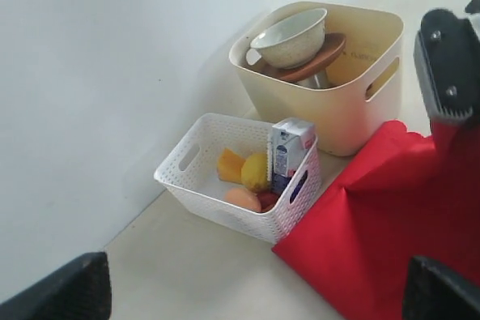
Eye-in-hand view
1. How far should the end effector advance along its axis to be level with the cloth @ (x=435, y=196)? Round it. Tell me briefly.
0.36 meters or so.
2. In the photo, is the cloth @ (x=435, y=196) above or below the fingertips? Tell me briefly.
The cloth @ (x=435, y=196) appears above the fingertips in the photo.
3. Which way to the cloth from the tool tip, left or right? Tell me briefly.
Confirmed: right.
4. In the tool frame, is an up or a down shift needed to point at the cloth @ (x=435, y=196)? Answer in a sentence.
Move down.
